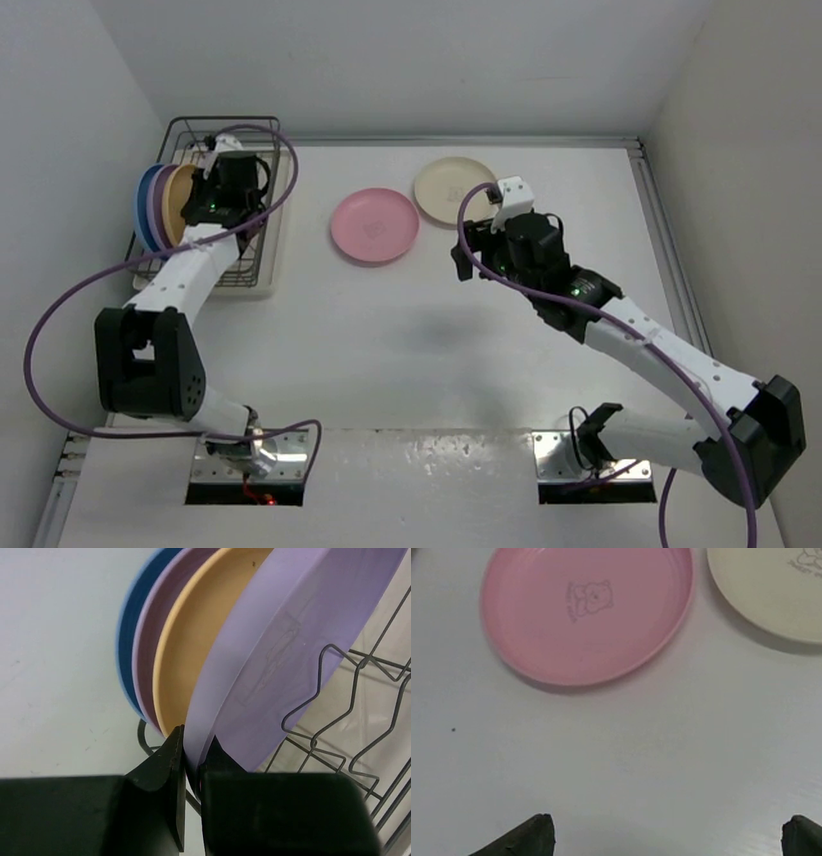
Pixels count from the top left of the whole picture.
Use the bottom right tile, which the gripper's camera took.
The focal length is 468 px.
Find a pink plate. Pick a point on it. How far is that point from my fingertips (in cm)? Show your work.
Where the fingertips would meet: pixel (666, 825), depth ≈ 14.9 cm
Pink plate: pixel (586, 586), depth ≈ 43.5 cm
Forward = object depth - fingertip depth = 43.5 - 14.9 = 28.6 cm
Right of the fingertips ≈ -8.0 cm
Down from the fingertips ≈ -18.2 cm
Distance = √(forward² + right² + down²) = √(28.6² + (-8.0)² + (-18.2)²) = 34.8 cm
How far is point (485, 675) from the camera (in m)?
0.43
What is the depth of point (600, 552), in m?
0.44
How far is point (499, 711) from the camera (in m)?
0.41
